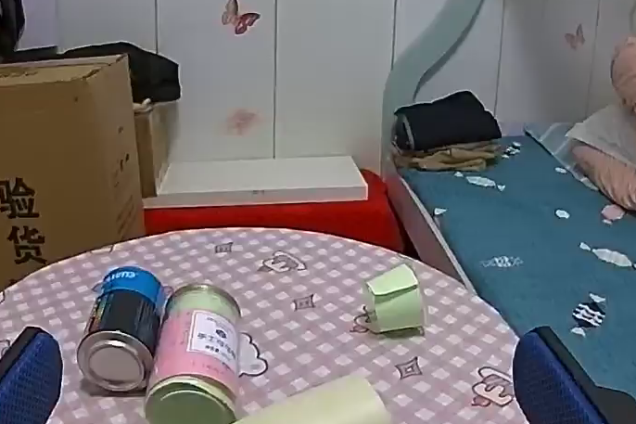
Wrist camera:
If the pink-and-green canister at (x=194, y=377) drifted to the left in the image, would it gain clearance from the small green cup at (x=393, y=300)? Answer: Yes
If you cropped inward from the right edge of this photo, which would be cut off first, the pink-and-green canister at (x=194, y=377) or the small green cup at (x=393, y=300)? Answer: The small green cup
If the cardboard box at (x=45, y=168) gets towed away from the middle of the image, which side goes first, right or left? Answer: Left
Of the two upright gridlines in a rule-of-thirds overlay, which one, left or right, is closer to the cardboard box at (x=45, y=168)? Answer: Left
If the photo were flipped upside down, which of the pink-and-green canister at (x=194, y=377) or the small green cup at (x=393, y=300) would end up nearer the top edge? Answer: The pink-and-green canister
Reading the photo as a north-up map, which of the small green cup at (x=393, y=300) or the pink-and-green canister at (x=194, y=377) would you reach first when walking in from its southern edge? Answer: The pink-and-green canister
